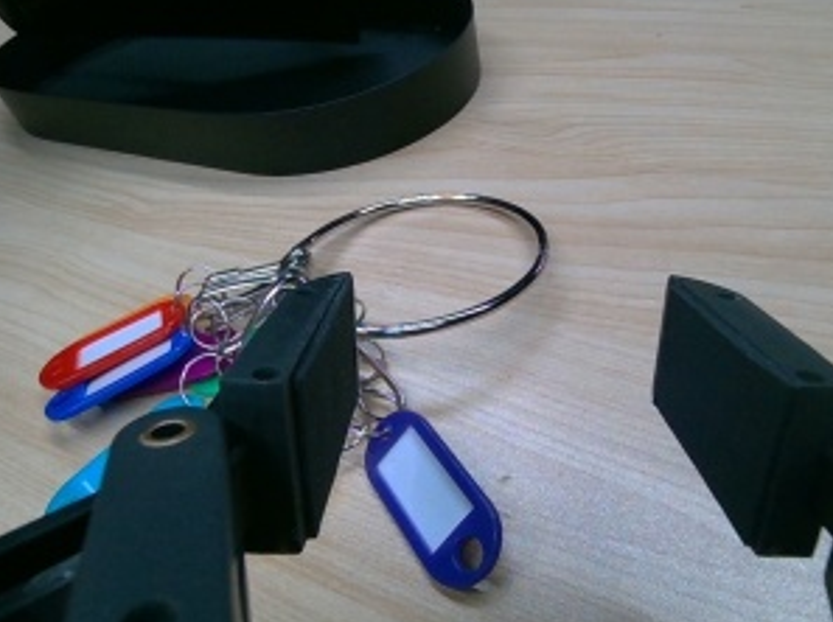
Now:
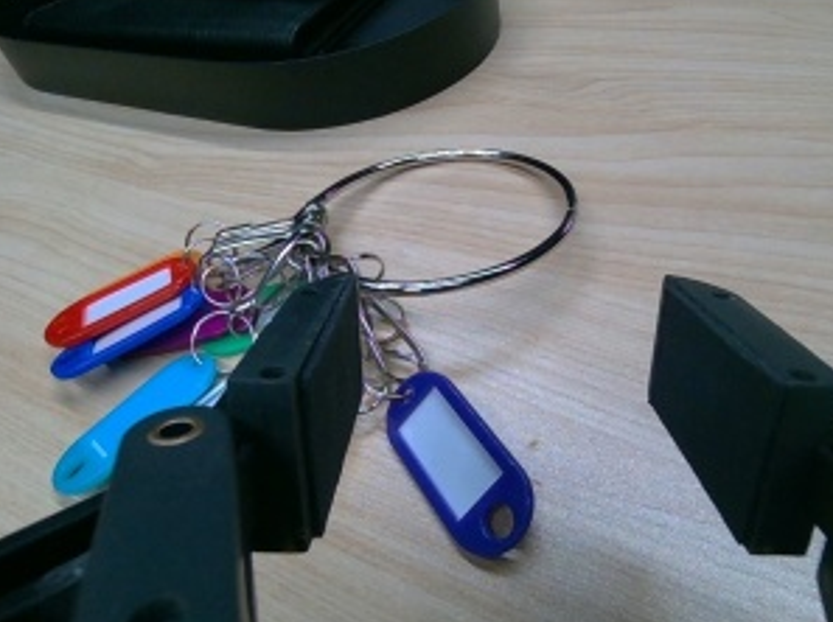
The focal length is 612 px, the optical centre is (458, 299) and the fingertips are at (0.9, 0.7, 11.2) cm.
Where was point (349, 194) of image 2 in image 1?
[333, 238]
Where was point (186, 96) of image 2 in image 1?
[180, 143]
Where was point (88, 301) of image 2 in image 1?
[83, 343]
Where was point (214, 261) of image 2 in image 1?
[203, 306]
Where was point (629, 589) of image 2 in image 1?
[594, 619]
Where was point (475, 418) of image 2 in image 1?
[448, 455]
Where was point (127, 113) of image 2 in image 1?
[124, 160]
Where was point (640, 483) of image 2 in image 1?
[606, 515]
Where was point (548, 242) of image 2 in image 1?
[521, 282]
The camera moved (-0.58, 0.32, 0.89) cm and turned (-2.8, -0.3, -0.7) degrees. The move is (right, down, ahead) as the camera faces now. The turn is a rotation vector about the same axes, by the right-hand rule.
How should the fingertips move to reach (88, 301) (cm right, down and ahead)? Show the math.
In image 1: (83, 343)
Lens distortion: small
Corrected for the turn = (83, 343) rotated by (2.8, 0.3, 0.7) degrees = (88, 308)
Shift in y = 308 - 301 = 7 px, too small to triangulate
Depth ≈ 18.9 cm
Right of the camera = (x - centre x) · depth / focal length = (88 - 458) · 18.9 / 612 = -11.4 cm
Down from the camera = (y - centre y) · depth / focal length = (301 - 299) · 18.9 / 612 = 0.1 cm
Offset = (right, down, depth) - fingertips = (-11.4, 0.1, 18.9) - (0.9, 0.7, 11.2) = (-12.3, -0.6, 7.7) cm
Between the fingers? no
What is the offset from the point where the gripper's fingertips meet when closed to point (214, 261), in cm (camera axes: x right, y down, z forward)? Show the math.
In image 1: (203, 306)
Lens distortion: small, but the parallax is too slight for a reliable depth
Depth ≈ 18.3 cm
Right of the camera = (x - centre x) · depth / focal length = (214 - 458) · 18.3 / 612 = -7.3 cm
Down from the camera = (y - centre y) · depth / focal length = (261 - 299) · 18.3 / 612 = -1.1 cm
Offset = (right, down, depth) - fingertips = (-7.3, -1.1, 18.3) - (0.9, 0.7, 11.2) = (-8.2, -1.8, 7.1) cm
Between the fingers? no
